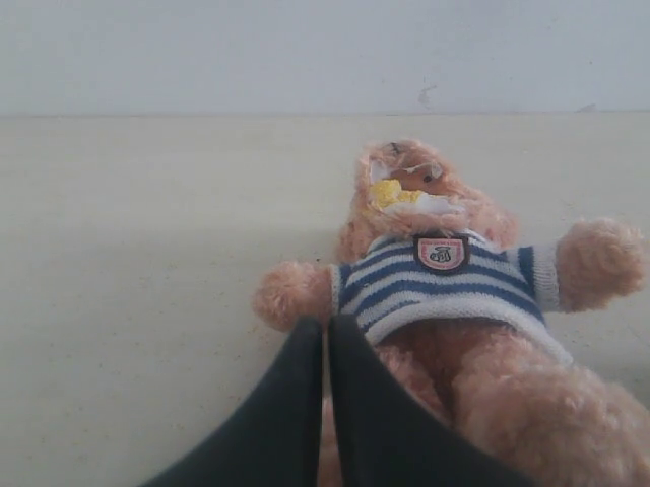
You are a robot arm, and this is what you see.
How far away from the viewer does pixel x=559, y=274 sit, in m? 0.259
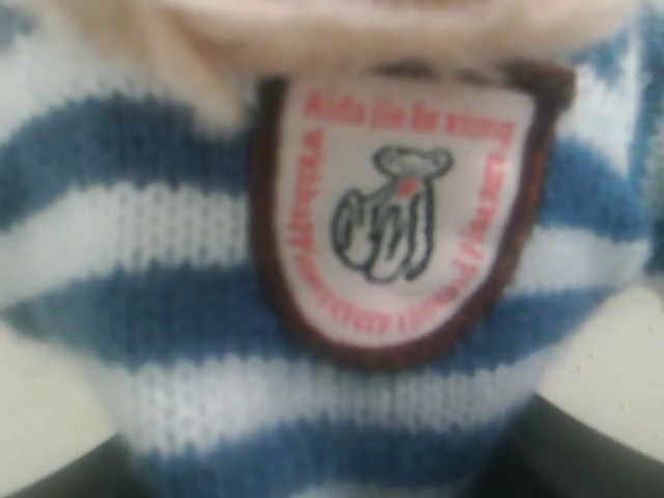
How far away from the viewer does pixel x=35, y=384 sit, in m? 0.224
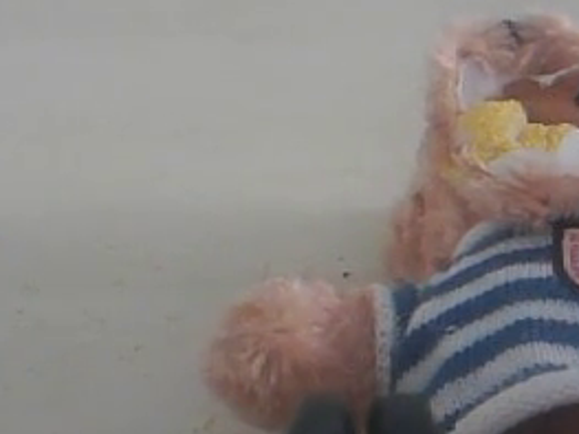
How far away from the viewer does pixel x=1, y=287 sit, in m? 0.417
